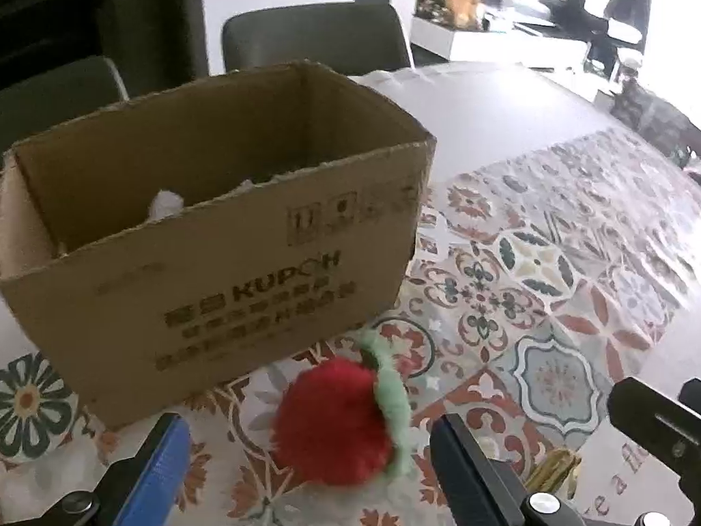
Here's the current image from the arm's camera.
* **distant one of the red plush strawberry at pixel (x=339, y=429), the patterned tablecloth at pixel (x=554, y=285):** the patterned tablecloth
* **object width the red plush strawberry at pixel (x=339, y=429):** 7.7cm
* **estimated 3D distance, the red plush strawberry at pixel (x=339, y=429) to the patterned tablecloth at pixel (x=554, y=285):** 27.4cm
